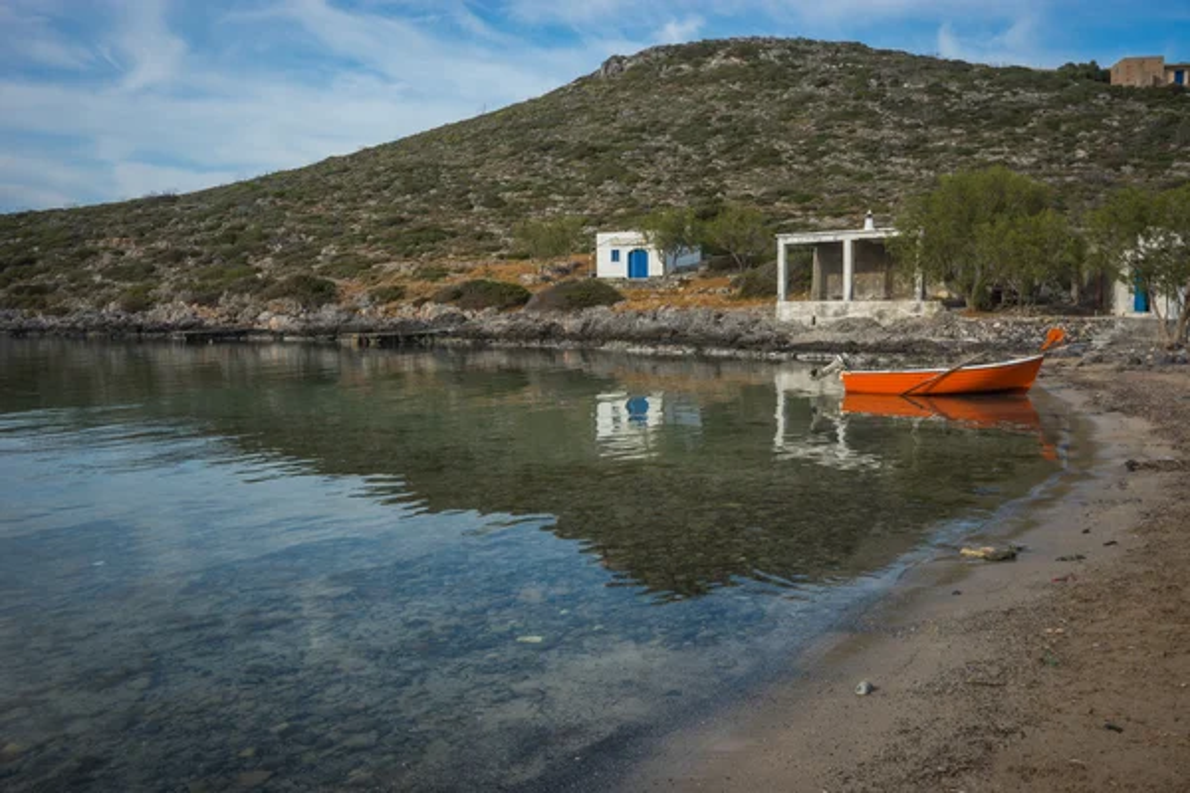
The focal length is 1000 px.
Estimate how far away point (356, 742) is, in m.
7.30
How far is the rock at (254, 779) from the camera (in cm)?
677.3
